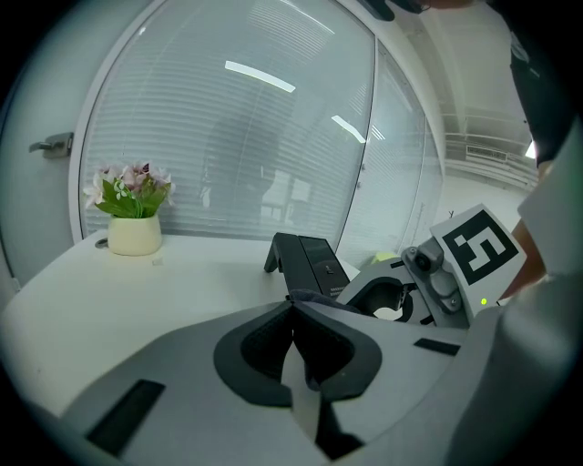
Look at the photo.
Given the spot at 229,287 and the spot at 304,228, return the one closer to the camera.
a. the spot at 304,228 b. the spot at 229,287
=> b
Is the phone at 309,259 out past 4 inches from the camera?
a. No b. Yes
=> b
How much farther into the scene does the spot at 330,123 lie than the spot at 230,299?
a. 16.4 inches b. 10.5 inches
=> b
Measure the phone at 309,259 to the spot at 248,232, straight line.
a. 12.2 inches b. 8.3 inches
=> a
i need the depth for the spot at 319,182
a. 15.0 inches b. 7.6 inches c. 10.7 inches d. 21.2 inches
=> d
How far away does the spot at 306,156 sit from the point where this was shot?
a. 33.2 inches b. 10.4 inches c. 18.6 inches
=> c
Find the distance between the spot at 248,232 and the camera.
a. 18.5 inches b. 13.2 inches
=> a
